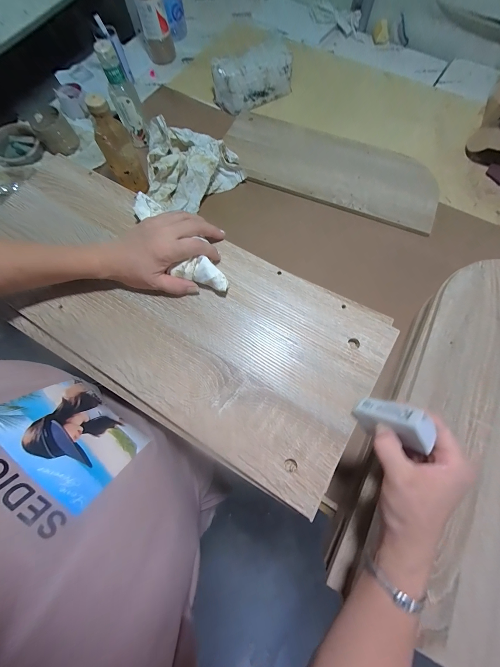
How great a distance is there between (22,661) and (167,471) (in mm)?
156

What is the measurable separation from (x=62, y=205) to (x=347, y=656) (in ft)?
2.058

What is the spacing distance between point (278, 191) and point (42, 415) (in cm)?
65.1

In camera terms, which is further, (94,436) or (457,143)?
(457,143)

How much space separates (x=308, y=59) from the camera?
27.93 inches

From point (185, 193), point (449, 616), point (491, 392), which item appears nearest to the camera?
point (449, 616)

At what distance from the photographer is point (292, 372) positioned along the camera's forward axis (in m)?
0.305

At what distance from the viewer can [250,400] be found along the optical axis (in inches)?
11.65

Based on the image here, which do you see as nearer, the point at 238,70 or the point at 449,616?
the point at 449,616

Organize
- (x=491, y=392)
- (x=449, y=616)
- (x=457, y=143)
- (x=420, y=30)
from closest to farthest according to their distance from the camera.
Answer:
(x=449, y=616) < (x=491, y=392) < (x=457, y=143) < (x=420, y=30)

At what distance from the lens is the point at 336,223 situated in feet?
2.109

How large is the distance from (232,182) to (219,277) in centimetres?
48.4

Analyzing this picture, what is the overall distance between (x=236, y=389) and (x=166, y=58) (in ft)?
3.636

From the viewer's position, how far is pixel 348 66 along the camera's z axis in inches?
29.60

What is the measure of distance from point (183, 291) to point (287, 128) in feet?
2.212

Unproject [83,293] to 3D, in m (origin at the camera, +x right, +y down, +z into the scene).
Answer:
(-0.224, -0.054, 0.343)

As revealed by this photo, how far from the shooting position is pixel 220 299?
336 mm

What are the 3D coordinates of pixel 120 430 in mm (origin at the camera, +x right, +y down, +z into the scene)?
(-134, 100, 262)

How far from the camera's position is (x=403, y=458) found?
0.734 ft

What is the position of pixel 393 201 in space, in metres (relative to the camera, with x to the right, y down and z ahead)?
(0.359, -0.329, 0.635)

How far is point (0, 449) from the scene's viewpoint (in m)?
0.184

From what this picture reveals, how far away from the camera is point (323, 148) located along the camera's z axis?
2.192 feet
